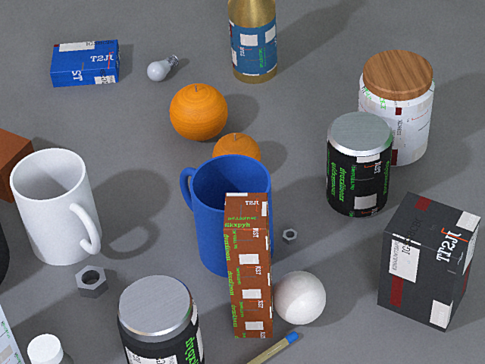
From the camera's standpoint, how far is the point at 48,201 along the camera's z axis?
95.7cm

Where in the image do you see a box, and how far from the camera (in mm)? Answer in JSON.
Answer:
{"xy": [85, 63], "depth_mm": 1255}

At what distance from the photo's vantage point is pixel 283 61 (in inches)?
50.23

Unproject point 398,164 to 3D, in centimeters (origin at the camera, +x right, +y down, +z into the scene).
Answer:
(19.4, -2.2, 110.6)

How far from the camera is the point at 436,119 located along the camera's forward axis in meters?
1.173

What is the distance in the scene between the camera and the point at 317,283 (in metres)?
0.934

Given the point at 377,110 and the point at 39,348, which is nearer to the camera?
the point at 39,348

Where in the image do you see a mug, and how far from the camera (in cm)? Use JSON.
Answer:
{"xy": [61, 214], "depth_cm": 97.6}

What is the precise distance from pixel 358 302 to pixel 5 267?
40.5cm

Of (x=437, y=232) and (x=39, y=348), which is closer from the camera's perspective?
(x=39, y=348)

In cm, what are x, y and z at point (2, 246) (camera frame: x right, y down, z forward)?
(-27.4, 7.3, 101.7)

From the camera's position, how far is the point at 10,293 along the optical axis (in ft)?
3.314

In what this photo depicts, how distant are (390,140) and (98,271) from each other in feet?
1.180

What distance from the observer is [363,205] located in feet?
3.408

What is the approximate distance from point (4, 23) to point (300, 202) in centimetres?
59.5

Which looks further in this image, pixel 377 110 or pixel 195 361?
pixel 377 110

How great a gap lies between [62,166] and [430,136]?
1.539ft

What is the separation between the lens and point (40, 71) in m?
1.292

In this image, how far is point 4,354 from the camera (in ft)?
2.871
